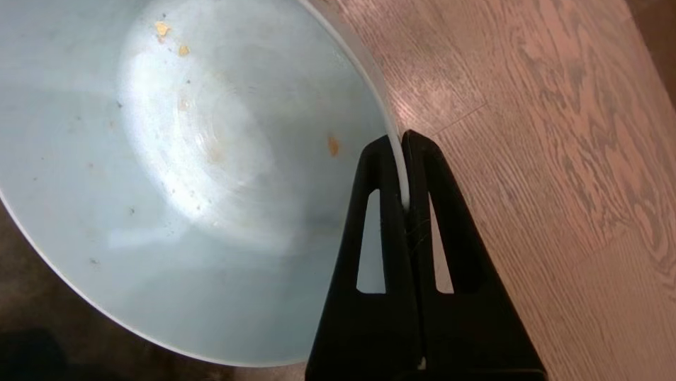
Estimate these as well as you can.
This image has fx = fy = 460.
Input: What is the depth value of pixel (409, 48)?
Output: Depth: 655 mm.
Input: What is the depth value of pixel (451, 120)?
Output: Depth: 677 mm.
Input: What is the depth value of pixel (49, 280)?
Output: Depth: 613 mm.
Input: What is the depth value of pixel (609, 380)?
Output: Depth: 772 mm.
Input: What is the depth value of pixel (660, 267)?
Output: Depth: 757 mm.
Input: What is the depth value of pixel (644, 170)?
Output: Depth: 734 mm.
